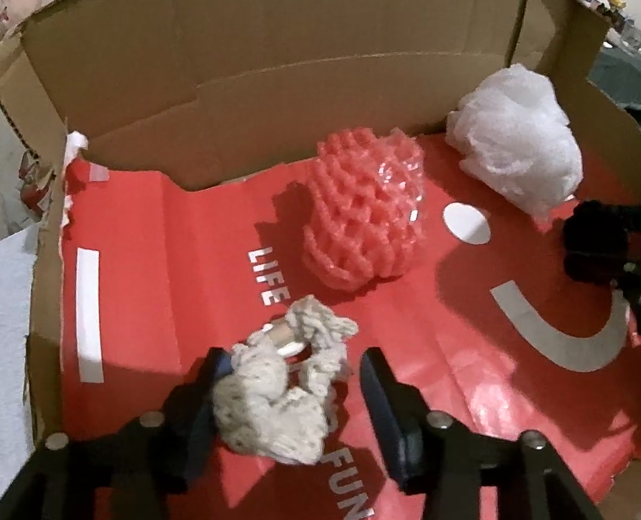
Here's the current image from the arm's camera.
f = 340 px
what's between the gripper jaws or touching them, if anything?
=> a cream knotted rope or yarn bundle
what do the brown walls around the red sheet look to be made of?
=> cardboard
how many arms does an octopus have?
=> eight
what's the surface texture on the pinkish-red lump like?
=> It has a raised, net-like texture with shiny spots.
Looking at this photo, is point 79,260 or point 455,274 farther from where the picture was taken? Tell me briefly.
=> Looks like point 455,274.
